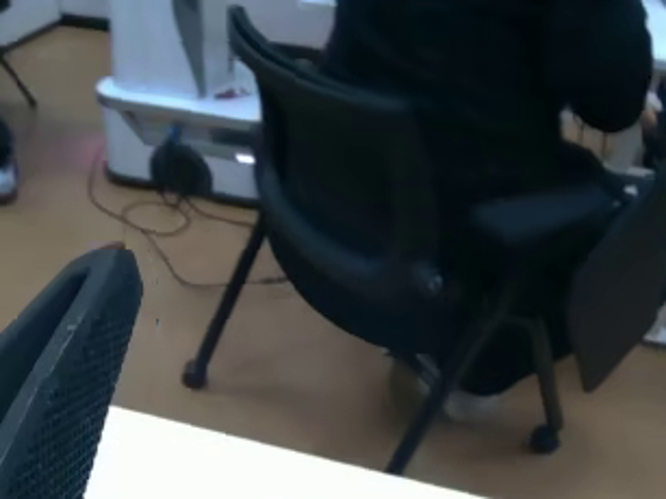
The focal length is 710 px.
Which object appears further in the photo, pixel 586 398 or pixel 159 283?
pixel 159 283

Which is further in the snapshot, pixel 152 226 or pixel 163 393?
pixel 152 226

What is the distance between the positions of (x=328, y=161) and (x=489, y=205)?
0.716ft

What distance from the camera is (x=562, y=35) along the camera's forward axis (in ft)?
2.803

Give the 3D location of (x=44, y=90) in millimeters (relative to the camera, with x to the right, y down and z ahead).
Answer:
(-1094, -602, 2762)

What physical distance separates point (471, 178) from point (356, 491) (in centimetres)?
57.9

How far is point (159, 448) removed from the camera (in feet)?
1.542

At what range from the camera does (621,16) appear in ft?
2.753

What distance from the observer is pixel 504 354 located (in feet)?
3.701

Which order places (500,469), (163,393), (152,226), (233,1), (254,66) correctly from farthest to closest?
(233,1) → (152,226) → (163,393) → (500,469) → (254,66)

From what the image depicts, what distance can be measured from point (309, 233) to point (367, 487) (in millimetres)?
625

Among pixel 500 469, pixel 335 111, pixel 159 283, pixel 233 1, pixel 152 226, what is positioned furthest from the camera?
pixel 233 1

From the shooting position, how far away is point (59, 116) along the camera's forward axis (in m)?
2.587

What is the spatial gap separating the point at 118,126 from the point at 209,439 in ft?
5.865

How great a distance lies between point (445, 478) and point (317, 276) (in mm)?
509

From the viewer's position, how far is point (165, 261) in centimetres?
188.7

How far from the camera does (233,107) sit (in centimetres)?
202.8

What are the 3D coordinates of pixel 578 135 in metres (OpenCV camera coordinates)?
(0.971, -0.448, 2.784)

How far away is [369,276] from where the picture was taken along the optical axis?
37.14 inches

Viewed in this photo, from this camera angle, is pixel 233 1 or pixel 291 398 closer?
pixel 291 398

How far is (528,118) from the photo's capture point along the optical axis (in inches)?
37.03

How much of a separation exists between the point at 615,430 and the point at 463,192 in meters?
0.796

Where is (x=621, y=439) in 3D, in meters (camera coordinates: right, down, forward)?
(0.601, 0.395, 1.417)
